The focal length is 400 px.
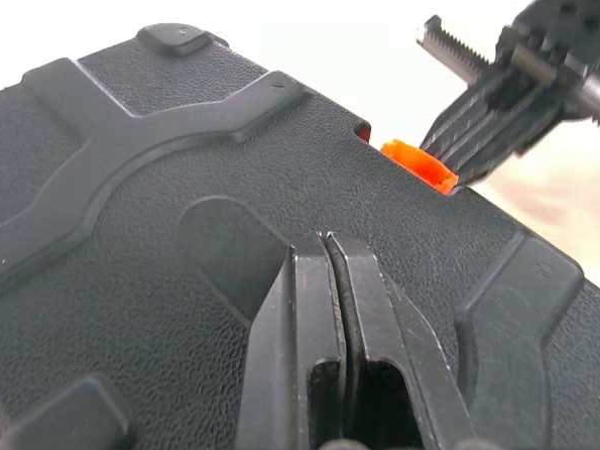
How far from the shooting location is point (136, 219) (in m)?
0.115

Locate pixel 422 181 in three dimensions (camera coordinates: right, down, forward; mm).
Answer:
(43, -15, 142)

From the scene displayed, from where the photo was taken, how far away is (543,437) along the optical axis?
0.101 meters

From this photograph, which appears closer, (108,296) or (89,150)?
(108,296)

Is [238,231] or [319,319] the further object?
[238,231]

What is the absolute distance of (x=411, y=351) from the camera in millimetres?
63

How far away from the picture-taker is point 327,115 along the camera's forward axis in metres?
0.146

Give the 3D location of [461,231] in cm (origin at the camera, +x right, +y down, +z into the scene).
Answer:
(5.7, 0.2, 14.1)

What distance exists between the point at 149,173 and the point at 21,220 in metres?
0.038

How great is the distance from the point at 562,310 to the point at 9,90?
197 mm

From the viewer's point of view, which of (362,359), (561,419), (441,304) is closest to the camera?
(362,359)

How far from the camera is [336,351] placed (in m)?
0.060

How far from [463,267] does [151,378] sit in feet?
0.324

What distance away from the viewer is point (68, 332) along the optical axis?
3.80 inches

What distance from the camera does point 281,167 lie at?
131mm

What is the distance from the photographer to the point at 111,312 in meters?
0.100

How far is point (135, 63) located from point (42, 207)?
7.5 centimetres

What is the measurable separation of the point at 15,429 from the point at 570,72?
0.194 metres

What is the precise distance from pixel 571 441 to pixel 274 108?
0.417 ft

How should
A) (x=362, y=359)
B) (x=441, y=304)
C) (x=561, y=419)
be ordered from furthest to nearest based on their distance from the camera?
(x=441, y=304), (x=561, y=419), (x=362, y=359)

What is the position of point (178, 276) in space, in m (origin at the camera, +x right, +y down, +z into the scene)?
(-0.032, 0.014, 0.106)

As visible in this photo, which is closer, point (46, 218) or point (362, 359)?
point (362, 359)

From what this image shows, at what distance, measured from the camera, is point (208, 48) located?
0.540 feet
